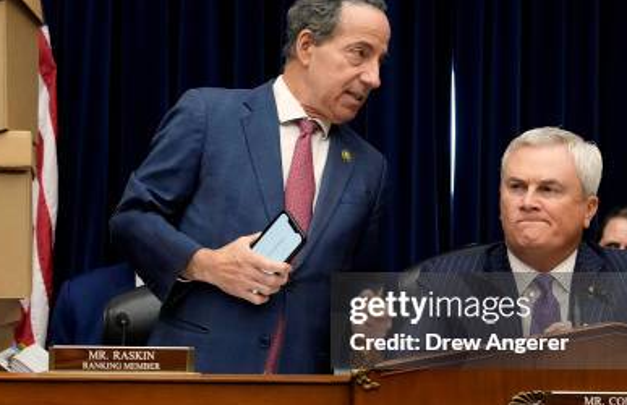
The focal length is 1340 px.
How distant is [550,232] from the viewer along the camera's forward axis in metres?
2.45

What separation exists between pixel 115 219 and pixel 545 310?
1.04m

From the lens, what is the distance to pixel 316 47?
111 inches

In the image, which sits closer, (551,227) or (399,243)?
(551,227)

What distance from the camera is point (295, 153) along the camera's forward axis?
2.73 m

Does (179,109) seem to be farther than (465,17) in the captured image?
No

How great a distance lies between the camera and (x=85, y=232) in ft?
17.0

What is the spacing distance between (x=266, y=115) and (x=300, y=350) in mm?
488

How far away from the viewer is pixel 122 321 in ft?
7.61

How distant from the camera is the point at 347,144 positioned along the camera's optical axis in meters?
2.78

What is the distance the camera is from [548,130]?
2.59m

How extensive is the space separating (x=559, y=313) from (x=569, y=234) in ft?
2.10

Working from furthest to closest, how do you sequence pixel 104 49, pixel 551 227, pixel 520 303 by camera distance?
pixel 104 49
pixel 551 227
pixel 520 303

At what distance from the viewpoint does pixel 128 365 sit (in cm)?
199

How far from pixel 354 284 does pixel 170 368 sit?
12.8 inches

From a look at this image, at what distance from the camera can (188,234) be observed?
2.69m

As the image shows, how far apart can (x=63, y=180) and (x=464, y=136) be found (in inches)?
62.7

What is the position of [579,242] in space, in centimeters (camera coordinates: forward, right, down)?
(248, 49, 7)

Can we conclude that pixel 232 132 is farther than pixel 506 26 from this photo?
No

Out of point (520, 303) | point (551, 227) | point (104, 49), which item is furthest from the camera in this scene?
point (104, 49)

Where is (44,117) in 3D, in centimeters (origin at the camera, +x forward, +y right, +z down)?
(477, -97, -31)

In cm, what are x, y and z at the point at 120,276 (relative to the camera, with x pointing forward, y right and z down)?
(472, -68, 26)

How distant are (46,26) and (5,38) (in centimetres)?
270
